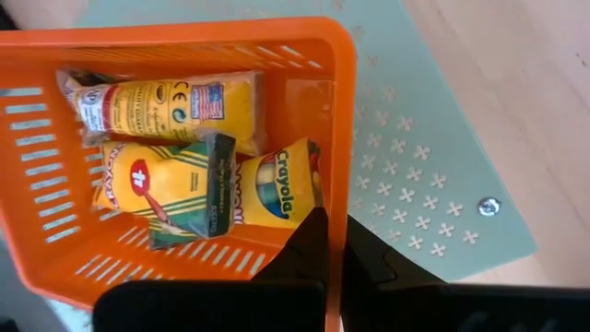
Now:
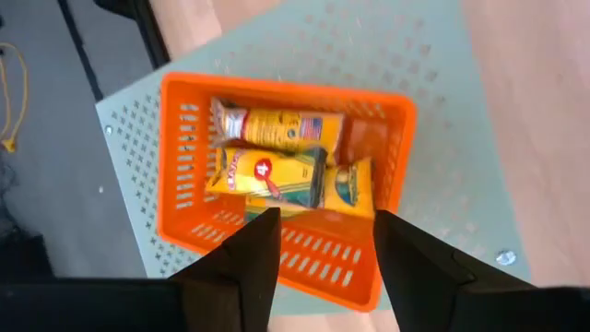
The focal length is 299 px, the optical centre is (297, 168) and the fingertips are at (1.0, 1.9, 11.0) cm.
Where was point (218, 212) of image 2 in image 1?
[125, 232]
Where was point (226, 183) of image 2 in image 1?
[107, 199]
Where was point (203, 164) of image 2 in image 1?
[82, 172]
